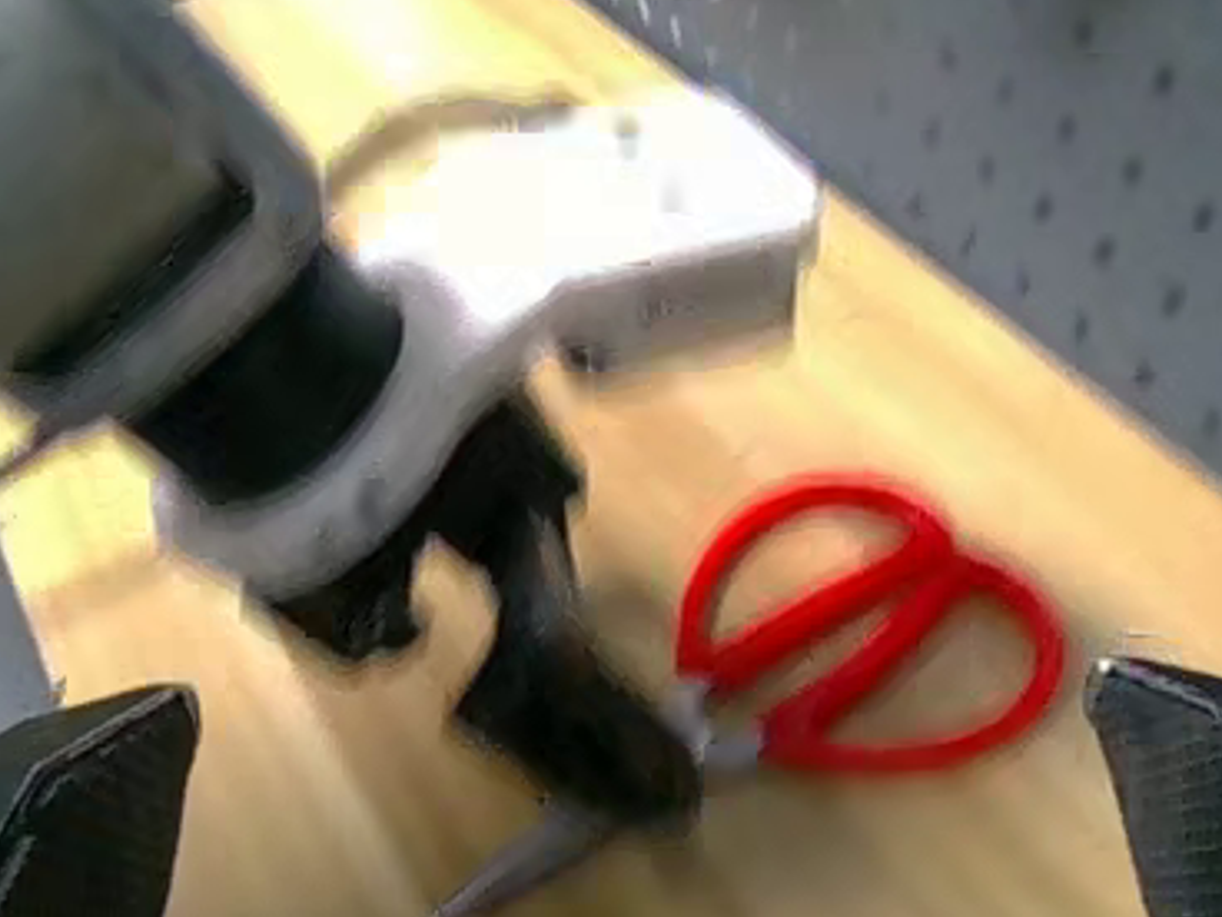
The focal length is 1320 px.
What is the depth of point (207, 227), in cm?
18.0
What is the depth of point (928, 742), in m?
0.295
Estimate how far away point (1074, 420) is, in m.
0.367
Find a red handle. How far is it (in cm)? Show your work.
Location: (924, 579)
Opposite edges: (720, 531), (994, 746)
Size in the image = sqrt((994 - 720)^2 + (746 - 531)^2) = 348 px
Real size ≈ 8.7 cm
Distance = focal length * real size / size in the image = 1320 * 8.7 / 348 = 33.0 cm
